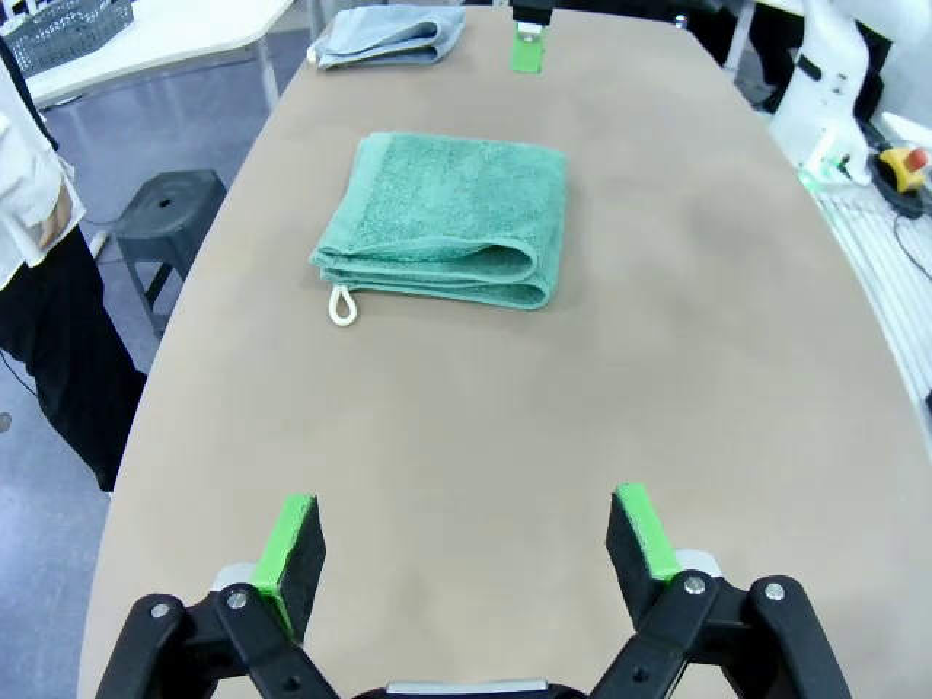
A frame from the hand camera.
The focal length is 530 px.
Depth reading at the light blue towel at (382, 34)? Estimated at 0.616 m.
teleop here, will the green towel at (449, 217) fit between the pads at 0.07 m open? No.
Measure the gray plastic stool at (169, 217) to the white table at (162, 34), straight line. I get 0.474 m.
